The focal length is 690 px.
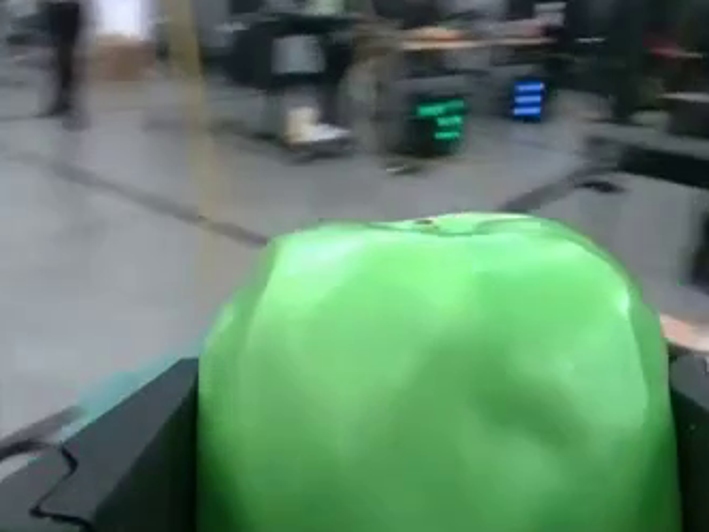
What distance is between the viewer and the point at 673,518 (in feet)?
0.296

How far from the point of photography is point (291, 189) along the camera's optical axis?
414.6cm

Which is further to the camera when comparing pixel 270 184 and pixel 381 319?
pixel 270 184

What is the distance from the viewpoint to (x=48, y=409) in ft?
6.417

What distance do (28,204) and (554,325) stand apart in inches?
151.50

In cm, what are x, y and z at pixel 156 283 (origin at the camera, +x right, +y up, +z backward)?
(-78.9, -6.9, -279.6)

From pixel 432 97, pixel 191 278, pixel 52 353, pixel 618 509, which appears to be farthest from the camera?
pixel 432 97

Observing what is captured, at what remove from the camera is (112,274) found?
9.263 feet

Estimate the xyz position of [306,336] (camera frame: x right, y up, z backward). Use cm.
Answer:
(-0.6, -0.9, -8.8)

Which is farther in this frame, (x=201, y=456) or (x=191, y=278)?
(x=191, y=278)

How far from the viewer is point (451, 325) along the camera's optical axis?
3.38 inches

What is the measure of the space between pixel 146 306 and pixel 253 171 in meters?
1.987

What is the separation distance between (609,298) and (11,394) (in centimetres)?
220.0

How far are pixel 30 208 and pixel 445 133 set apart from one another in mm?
2926

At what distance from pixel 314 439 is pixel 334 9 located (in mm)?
4837

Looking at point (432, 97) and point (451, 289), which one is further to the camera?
point (432, 97)

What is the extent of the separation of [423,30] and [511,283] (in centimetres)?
529.7

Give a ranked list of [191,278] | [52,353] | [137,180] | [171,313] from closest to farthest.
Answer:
1. [52,353]
2. [171,313]
3. [191,278]
4. [137,180]

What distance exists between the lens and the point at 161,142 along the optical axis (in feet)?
16.091

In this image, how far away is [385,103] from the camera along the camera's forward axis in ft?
16.602

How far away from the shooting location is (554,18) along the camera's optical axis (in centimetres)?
546.8

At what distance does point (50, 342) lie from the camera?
2.283m

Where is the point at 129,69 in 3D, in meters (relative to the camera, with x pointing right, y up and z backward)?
(-1.908, 1.667, -5.924)
